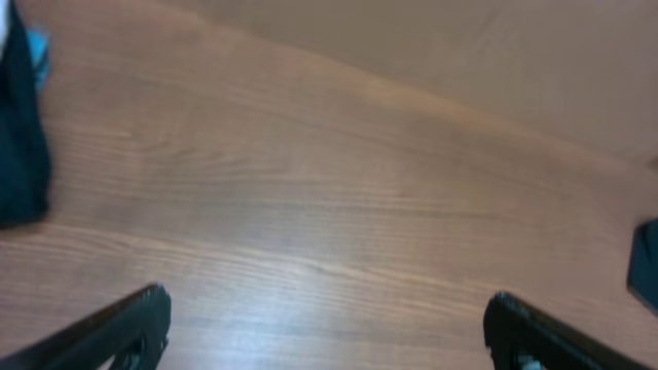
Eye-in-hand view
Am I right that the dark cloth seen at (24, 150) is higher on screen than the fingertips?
yes
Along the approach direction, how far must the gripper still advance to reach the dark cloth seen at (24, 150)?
19.2 centimeters
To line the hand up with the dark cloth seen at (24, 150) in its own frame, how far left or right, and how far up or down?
left 25.8 centimeters, then down 2.4 centimeters
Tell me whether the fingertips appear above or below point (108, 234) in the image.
below
